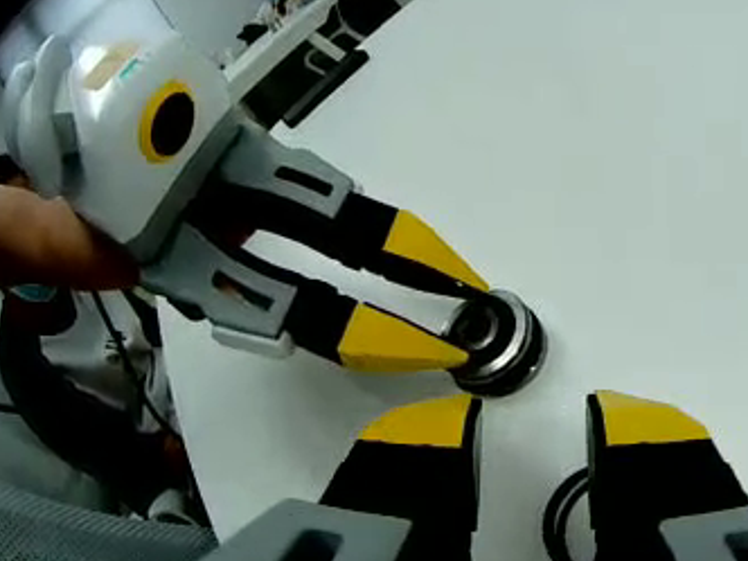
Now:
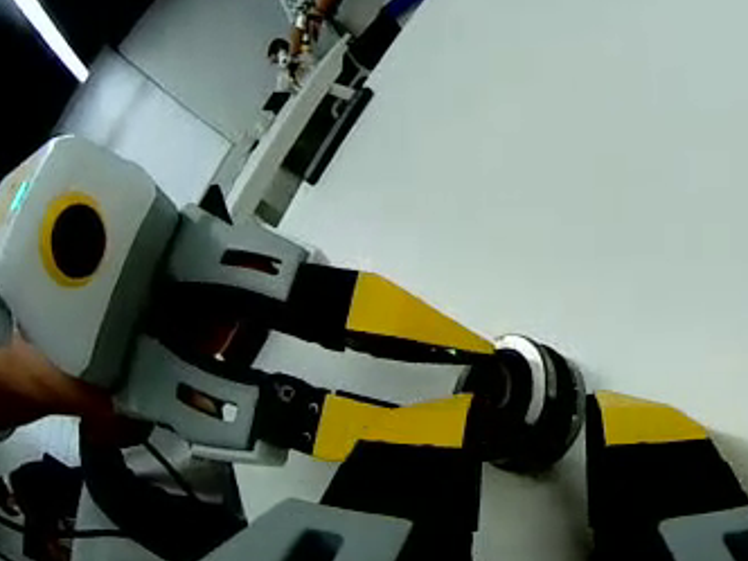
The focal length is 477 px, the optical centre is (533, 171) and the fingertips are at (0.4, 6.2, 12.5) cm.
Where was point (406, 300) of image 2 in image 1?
[433, 238]
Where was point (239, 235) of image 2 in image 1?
[291, 156]
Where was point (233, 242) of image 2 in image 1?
[285, 160]
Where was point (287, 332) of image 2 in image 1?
[315, 247]
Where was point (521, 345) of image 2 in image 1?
[511, 300]
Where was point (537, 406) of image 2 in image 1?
[513, 348]
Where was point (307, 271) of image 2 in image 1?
[353, 198]
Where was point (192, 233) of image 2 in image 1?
[248, 144]
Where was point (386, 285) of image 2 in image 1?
[419, 223]
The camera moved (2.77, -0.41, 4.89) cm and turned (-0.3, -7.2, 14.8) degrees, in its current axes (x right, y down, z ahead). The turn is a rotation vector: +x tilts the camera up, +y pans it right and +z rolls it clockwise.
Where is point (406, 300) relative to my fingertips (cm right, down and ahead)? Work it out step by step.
In image 1: (433, 238)
Lens distortion: small
Corrected for the turn = (433, 238) rotated by (0.3, 7.2, -14.8) degrees = (513, 250)
Disparity in x = 513 - 406 = 107 px
Pixels from centre = 513 - 533 = -20 px
Depth = (focal length * move right - pixels from centre * move ahead) / disparity = (477 * 2.77 - (-20) * 4.89) / 107 = (1321.29 - (-97.8)) / 107 = 1419.09 / 107 = 13.3 cm
Right of the camera: about -3.7 cm
Down from the camera: about 3.8 cm
From the fingertips = (right, down, depth) - fingertips = (-3.7, 3.8, 13.3) - (0.4, 6.2, 12.5) = (-4.1, -2.4, 0.8) cm
Is that point where the fingertips would close? no
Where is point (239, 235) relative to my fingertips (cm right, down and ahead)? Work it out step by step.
In image 1: (291, 156)
Lens distortion: too large to triangulate
Estimated depth: about 14.5 cm
Right of the camera: about -10.4 cm
Down from the camera: about 2.2 cm
From the fingertips = (right, down, depth) - fingertips = (-10.4, 2.2, 14.5) - (0.4, 6.2, 12.5) = (-10.8, -4.0, 2.0) cm
Is that point where the fingertips would close? no
